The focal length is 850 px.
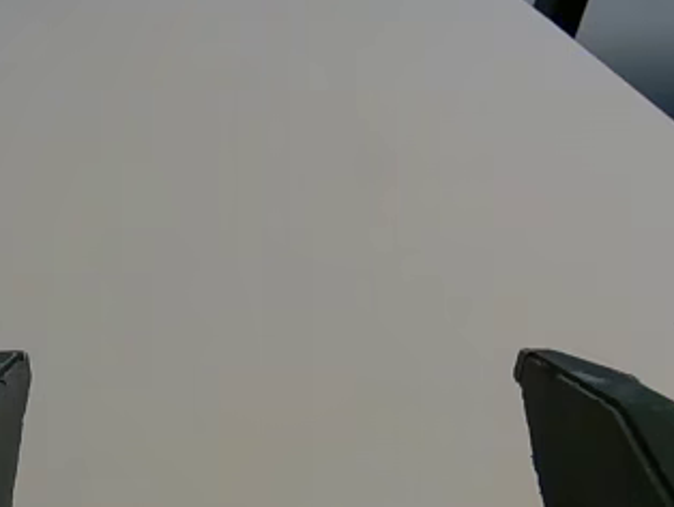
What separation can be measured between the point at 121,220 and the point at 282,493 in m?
0.12

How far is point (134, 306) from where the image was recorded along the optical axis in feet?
0.81

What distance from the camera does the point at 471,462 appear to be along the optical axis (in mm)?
219

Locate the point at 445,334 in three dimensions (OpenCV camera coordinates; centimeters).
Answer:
(3.1, 2.4, 26.0)

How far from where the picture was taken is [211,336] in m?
0.24

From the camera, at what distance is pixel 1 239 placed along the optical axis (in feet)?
0.86

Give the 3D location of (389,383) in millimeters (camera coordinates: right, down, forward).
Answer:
(14, 36, 238)

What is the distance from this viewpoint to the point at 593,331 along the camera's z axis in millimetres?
273

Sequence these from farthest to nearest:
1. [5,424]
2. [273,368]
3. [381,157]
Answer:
[381,157]
[273,368]
[5,424]

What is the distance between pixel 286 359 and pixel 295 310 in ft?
0.07

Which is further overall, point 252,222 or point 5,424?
point 252,222

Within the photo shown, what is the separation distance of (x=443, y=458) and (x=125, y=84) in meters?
0.23

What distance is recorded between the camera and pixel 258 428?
8.49 inches

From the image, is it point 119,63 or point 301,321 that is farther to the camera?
point 119,63

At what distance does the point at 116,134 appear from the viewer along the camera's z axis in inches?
12.88

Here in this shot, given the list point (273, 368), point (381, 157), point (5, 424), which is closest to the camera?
point (5, 424)

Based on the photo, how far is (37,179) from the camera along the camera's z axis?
0.966 ft

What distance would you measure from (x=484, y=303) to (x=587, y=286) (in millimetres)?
40

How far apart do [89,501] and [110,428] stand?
2.3 centimetres

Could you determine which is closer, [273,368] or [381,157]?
[273,368]

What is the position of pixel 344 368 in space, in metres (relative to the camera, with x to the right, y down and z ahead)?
(0.002, 0.032, 0.240)

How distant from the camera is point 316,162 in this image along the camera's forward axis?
0.33 meters

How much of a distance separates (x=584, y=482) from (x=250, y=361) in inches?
5.49
